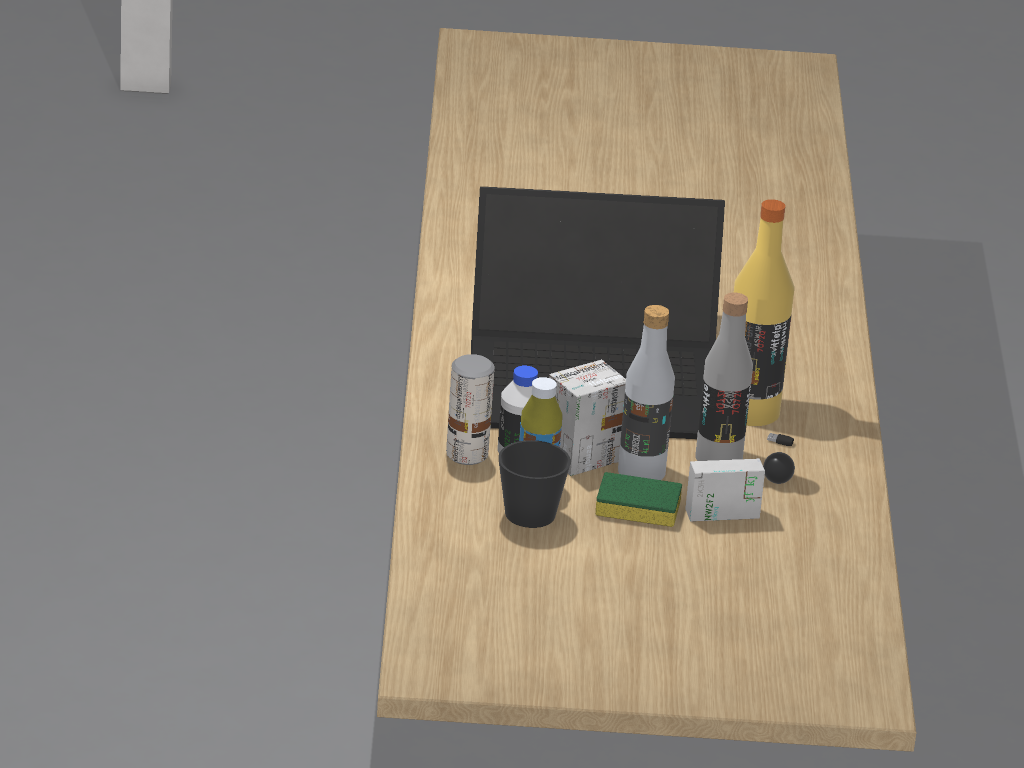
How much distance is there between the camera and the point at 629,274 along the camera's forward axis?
4.928 metres

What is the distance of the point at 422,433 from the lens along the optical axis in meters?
4.740

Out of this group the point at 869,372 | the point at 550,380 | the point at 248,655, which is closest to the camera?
the point at 550,380

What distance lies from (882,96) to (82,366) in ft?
5.978

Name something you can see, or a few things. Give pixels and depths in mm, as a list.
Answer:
- can [470, 409]: 4636 mm
- bottle [648, 402]: 4610 mm

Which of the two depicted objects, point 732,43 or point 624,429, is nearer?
point 624,429

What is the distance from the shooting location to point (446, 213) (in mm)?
5248

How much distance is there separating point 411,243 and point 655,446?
1.932 metres

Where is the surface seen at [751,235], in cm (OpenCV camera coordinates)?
(33.5, -20.8, 524.9)

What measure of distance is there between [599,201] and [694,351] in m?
0.234

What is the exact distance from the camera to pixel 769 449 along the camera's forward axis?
4.760 metres

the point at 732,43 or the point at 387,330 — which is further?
the point at 732,43

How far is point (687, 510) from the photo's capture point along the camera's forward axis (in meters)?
4.614

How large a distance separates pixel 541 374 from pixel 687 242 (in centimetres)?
26.7

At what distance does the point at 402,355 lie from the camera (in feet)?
20.294

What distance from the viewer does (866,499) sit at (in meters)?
4.672

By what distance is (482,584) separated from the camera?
4.455 metres

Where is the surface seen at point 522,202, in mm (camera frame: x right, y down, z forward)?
(14, -238, 4910)
